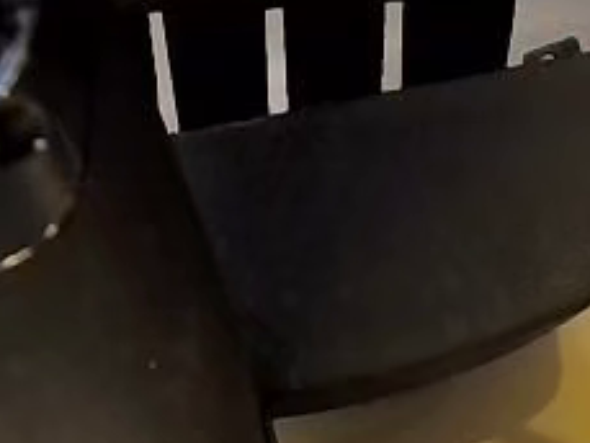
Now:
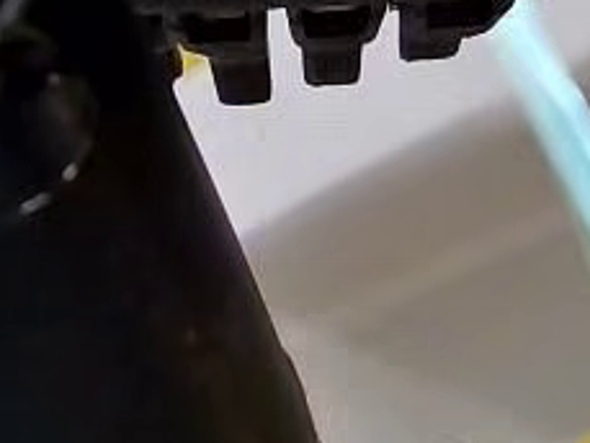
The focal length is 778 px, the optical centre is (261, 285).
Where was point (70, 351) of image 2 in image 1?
on the gripper
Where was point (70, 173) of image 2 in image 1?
on the gripper
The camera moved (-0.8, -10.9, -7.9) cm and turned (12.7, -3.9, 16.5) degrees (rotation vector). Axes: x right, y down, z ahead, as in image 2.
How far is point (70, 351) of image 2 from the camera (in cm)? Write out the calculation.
Match in image 1: it moves with the camera, so can't triangulate
Depth by eye ≈ 5.8 cm
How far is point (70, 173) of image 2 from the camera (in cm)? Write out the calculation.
Match in image 1: it moves with the camera, so can't triangulate
Depth by eye ≈ 5.3 cm
